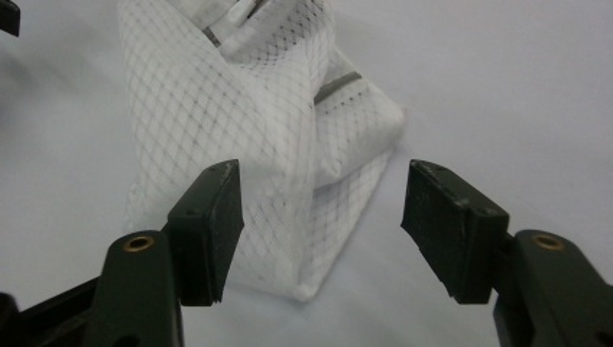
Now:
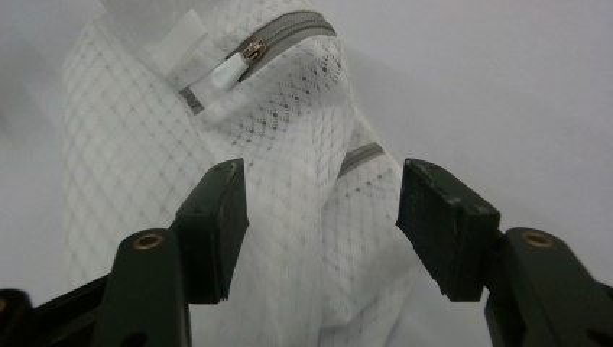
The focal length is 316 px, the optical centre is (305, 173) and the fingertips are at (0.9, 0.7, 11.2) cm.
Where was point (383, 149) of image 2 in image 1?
[361, 76]
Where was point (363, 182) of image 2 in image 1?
[346, 98]
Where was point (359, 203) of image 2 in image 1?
[345, 115]
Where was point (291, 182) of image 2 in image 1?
[290, 101]
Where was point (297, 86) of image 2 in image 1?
[292, 19]
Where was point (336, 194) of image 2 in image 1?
[325, 108]
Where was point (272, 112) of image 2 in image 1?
[274, 43]
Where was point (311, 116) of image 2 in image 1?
[304, 44]
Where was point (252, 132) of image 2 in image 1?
[258, 60]
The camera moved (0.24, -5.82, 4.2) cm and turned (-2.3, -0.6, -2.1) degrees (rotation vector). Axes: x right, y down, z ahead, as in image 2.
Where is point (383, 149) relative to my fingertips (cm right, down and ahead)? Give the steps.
Same point in image 1: (361, 76)
Lens distortion: small
Corrected for the turn = (361, 76) rotated by (2.3, 0.6, 2.1) degrees = (369, 64)
Parallax in y = 64 - 149 = -85 px
Pixels from centre = 64 - 173 = -109 px
Depth = (focal length * move down - pixels from centre * move ahead) / parallax = (316 * (-5.82) - (-109) * 4.2) / (-85) = (-1839.12 - (-457.8)) / (-85) = -1381.32 / (-85) = 16.3 cm
Right of the camera = (x - centre x) * depth / focal length = (383 - 305) * 16.3 / 316 = 4.0 cm
Down from the camera = (y - centre y) * depth / focal length = (149 - 173) * 16.3 / 316 = -1.2 cm
From the fingertips = (right, down, depth) - fingertips = (4.0, -1.2, 16.3) - (0.9, 0.7, 11.2) = (3.1, -1.9, 5.1) cm
Between the fingers? no
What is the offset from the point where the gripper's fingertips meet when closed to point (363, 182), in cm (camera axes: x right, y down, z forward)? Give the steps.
Same point in image 1: (346, 98)
Lens distortion: small
Corrected for the turn = (346, 98) rotated by (2.3, 0.6, 2.1) degrees = (353, 86)
Parallax in y = 86 - 182 = -96 px
Pixels from centre = 86 - 173 = -87 px
Depth = (focal length * move down - pixels from centre * move ahead) / parallax = (316 * (-5.82) - (-87) * 4.2) / (-96) = (-1839.12 - (-365.4)) / (-96) = -1473.72 / (-96) = 15.4 cm
Right of the camera = (x - centre x) * depth / focal length = (363 - 305) * 15.4 / 316 = 2.8 cm
Down from the camera = (y - centre y) * depth / focal length = (182 - 173) * 15.4 / 316 = 0.4 cm
From the fingertips = (right, down, depth) - fingertips = (2.8, 0.4, 15.4) - (0.9, 0.7, 11.2) = (1.9, -0.3, 4.2) cm
Between the fingers? no
